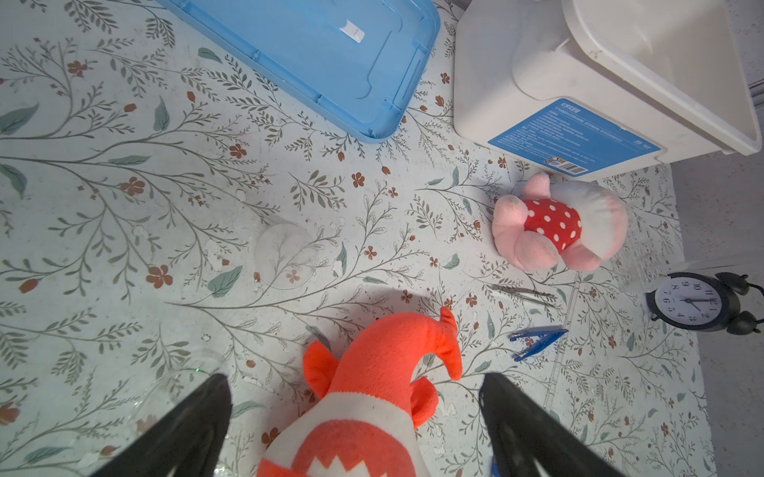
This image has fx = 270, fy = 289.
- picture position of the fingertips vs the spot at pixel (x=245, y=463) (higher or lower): Higher
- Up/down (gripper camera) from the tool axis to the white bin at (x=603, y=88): Up
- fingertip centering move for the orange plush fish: 0 centimetres left; 11 centimetres down
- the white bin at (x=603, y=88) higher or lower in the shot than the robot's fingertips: Higher
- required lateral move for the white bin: Right
